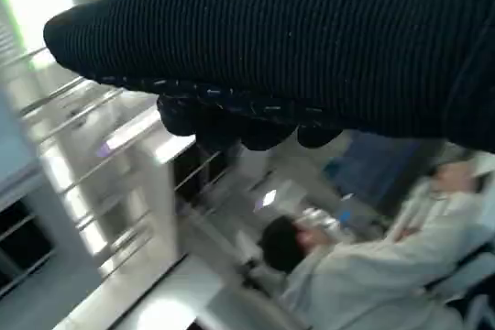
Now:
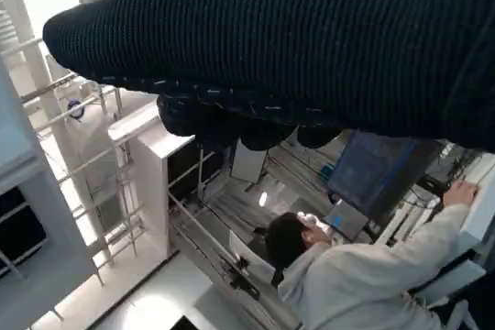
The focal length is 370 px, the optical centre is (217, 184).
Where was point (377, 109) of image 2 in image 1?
on the gripper
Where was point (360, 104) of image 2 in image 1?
on the gripper
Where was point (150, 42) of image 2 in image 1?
on the gripper
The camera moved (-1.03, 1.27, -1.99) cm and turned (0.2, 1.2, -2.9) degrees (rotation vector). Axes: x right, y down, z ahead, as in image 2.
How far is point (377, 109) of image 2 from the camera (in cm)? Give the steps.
Match in image 1: it moves with the camera, so can't triangulate
Depth by eye ≈ 6.1 cm
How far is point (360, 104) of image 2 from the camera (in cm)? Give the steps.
Match in image 1: it moves with the camera, so can't triangulate
Depth by eye ≈ 6.2 cm
